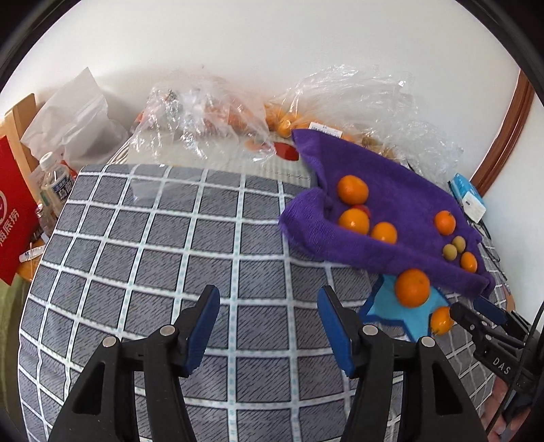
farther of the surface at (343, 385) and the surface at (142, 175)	the surface at (142, 175)
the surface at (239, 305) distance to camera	15 centimetres
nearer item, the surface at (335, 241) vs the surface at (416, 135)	the surface at (335, 241)
